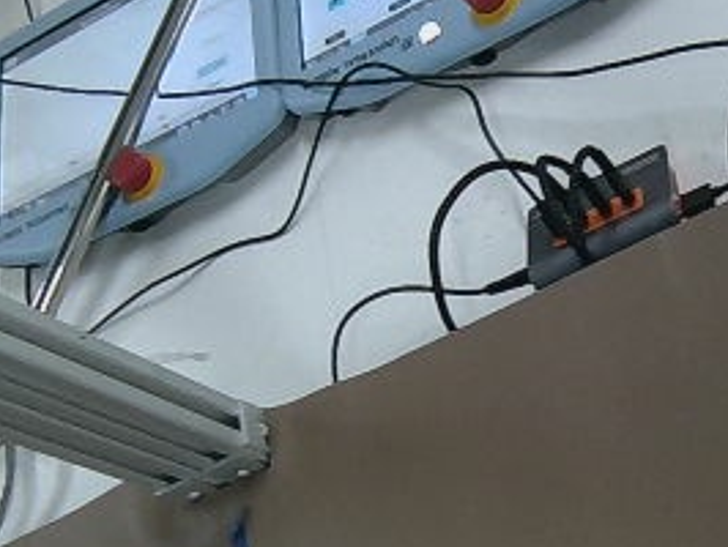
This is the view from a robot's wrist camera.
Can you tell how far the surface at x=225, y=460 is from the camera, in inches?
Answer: 25.9in.
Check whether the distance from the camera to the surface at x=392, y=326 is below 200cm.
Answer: Yes.
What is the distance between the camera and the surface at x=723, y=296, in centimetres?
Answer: 55.1cm.
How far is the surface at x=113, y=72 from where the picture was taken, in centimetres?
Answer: 102.8cm.
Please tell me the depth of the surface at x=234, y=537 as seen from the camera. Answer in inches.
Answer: 26.4in.
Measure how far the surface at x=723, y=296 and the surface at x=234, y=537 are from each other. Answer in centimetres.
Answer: 28.8cm.
